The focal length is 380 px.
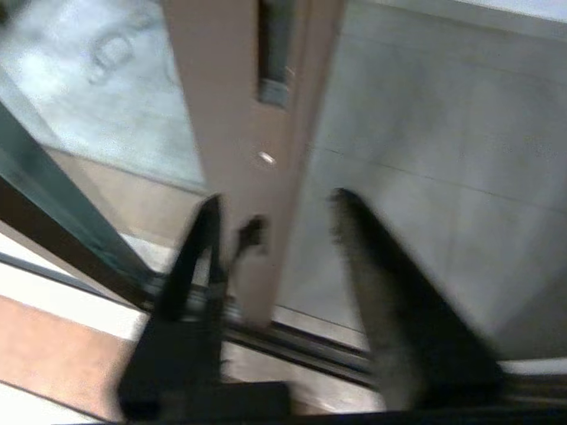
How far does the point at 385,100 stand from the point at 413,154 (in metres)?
0.26

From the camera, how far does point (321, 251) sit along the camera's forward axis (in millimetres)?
1354

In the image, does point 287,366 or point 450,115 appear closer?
point 287,366

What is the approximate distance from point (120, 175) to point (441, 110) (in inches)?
50.95

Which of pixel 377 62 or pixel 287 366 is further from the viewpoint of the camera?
pixel 377 62

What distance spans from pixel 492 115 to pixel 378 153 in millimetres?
495

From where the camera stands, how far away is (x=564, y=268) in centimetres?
136.9

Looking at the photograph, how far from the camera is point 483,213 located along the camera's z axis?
142.6cm

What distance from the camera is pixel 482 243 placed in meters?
1.39

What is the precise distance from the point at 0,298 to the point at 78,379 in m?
0.46

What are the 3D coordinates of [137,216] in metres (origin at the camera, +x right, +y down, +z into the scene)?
(-0.547, 0.017, 1.386)

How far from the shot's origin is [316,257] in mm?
1346

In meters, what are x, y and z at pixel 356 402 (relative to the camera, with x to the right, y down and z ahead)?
(0.211, 0.558, 1.135)

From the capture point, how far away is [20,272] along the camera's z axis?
1.25 metres

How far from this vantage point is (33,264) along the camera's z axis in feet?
3.90

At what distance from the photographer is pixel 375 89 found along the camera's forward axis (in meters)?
1.60
